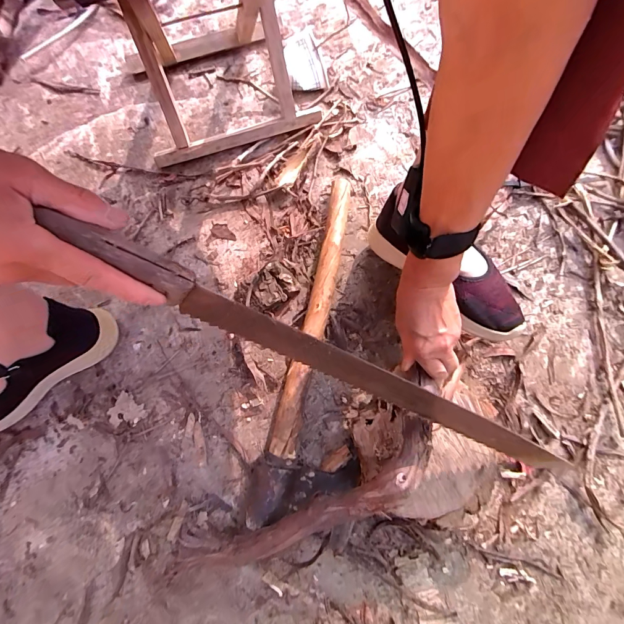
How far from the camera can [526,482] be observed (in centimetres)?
45.9

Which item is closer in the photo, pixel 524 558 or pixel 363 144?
pixel 524 558

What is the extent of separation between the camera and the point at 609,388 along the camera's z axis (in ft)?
1.60

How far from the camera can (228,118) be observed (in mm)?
605

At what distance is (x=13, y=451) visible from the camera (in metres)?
0.47

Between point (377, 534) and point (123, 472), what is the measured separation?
13.58 inches

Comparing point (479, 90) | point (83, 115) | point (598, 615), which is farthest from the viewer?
point (83, 115)

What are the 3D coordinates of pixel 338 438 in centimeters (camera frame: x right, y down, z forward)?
(3.6, 17.3, 47.5)

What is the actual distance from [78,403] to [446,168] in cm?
53.5

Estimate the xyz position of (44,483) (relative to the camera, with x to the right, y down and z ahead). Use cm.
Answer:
(-35.3, 22.6, 45.7)

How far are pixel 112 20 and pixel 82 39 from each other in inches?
2.70

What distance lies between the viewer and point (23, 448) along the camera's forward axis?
467mm

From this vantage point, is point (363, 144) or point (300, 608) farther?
point (363, 144)

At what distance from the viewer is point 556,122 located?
218 millimetres

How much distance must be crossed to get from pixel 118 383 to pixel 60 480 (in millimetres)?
140

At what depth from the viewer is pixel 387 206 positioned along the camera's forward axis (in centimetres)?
46.0

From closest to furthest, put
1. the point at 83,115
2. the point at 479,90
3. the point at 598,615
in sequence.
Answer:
1. the point at 479,90
2. the point at 598,615
3. the point at 83,115

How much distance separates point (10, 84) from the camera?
2.009 ft

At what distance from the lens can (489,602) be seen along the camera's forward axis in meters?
0.43

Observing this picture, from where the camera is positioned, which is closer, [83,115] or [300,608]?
[300,608]

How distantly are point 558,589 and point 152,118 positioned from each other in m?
0.91

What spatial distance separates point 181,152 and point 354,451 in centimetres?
52.7

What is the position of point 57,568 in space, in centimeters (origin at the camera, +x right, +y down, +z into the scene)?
(-32.1, 32.2, 43.6)
